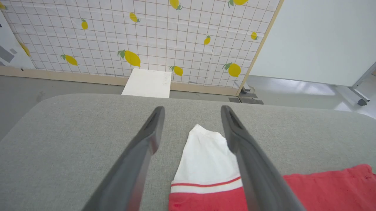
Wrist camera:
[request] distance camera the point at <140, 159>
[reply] Roughly 7.1 cm.
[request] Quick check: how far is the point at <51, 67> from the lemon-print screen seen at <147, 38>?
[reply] Roughly 61.7 cm.
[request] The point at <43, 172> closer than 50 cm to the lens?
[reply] Yes.
